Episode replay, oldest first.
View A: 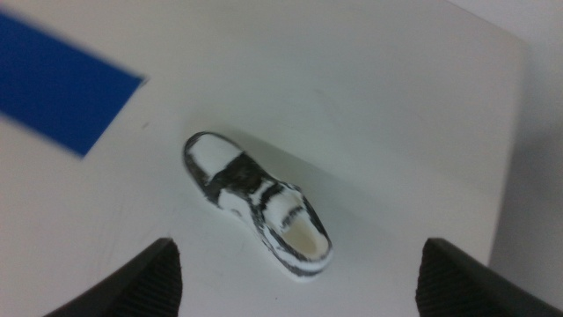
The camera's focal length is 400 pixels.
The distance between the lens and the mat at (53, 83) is 14.8in.
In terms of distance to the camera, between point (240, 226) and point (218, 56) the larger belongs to point (218, 56).
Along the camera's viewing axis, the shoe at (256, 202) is 12.5in out.
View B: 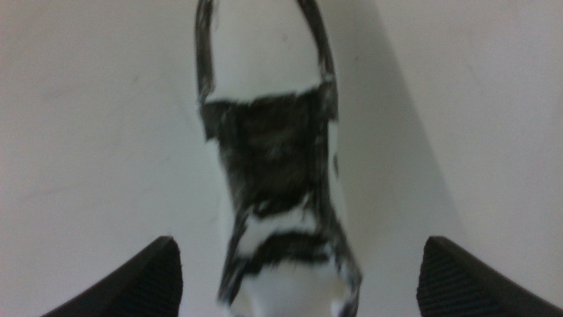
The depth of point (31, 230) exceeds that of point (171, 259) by 2.3in.
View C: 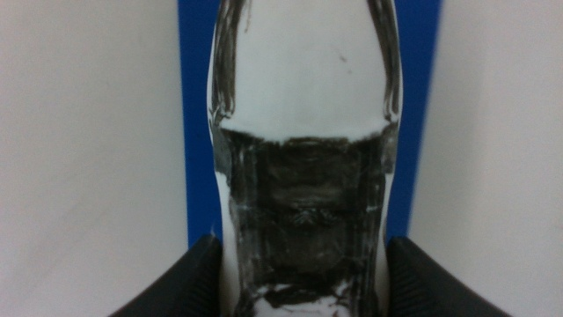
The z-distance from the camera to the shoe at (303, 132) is 3.3in.
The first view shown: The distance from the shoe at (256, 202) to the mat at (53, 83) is 9.0in.
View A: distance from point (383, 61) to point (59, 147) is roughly 13.6in
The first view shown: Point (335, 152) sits 16.0in from the camera.
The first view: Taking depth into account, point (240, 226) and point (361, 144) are 6.1in apart.
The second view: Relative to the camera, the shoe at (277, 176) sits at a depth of 4.8in.
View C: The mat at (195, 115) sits 6.4in from the camera.
